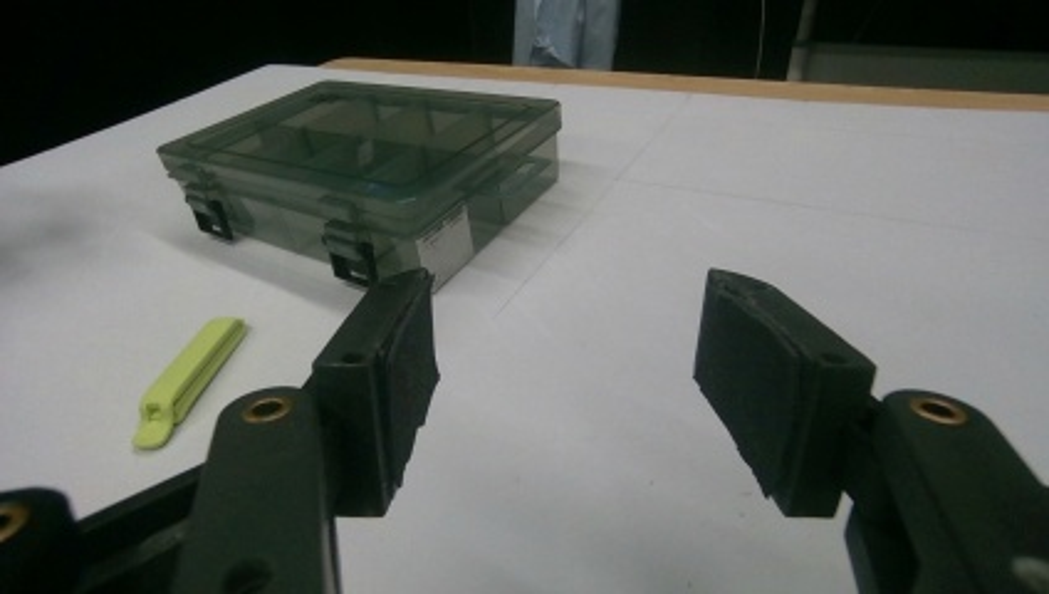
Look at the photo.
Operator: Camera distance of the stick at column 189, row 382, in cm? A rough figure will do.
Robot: About 21 cm.
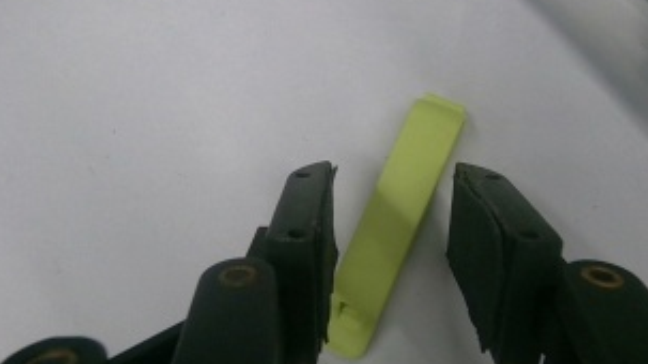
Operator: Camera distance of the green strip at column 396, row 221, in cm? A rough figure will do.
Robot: About 11 cm.
